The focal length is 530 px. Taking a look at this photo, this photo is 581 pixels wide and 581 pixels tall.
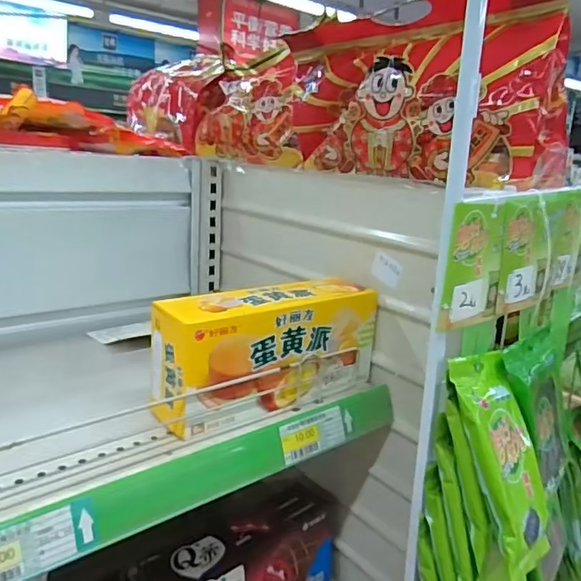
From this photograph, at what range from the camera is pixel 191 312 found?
1.500ft

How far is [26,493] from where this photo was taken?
0.39 metres

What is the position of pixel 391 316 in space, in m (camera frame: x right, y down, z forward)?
(0.108, 0.028, 0.572)

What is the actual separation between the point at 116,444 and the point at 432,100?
417mm

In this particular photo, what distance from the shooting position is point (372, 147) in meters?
0.55

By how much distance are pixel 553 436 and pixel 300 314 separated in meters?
0.27

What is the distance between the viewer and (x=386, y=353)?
580 millimetres

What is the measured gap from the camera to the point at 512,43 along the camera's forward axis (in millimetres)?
467

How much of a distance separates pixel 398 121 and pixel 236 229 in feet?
1.15

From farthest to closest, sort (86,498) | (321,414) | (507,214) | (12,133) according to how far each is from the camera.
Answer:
1. (12,133)
2. (321,414)
3. (507,214)
4. (86,498)

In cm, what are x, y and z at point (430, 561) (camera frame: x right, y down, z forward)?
(11.9, 22.9, 45.4)

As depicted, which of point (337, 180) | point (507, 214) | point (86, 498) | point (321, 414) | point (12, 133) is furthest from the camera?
point (12, 133)

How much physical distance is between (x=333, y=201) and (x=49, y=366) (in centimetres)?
37.7

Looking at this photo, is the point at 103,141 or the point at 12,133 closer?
the point at 12,133

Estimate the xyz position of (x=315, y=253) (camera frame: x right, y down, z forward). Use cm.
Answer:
(3.2, -4.7, 68.1)

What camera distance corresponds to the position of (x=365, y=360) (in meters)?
0.59

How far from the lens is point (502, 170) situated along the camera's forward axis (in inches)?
19.29

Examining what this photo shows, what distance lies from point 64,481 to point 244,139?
1.615 ft

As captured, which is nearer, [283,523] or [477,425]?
[477,425]

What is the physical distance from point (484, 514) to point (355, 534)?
11.56 inches

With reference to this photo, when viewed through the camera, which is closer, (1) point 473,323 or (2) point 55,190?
(1) point 473,323

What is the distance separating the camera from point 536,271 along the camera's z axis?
477mm

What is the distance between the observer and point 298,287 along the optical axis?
56.2 cm
